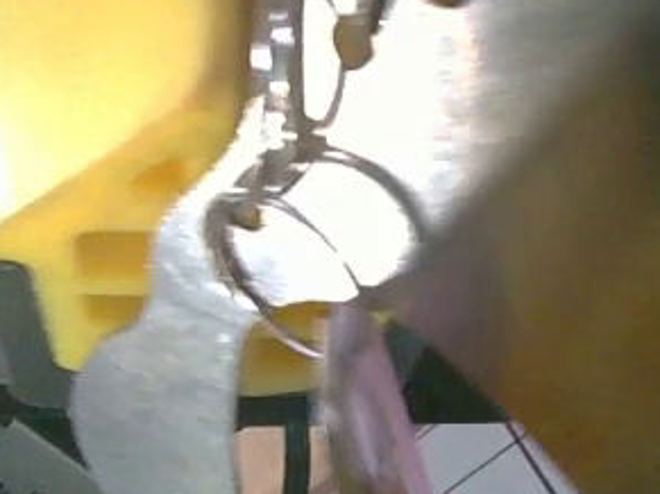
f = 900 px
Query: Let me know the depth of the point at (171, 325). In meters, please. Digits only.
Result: 0.10
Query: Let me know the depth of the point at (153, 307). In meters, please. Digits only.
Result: 0.10
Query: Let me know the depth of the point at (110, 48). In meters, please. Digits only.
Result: 0.08
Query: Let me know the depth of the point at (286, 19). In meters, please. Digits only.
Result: 0.07
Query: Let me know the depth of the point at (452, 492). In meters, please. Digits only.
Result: 0.64
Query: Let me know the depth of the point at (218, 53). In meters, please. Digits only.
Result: 0.07
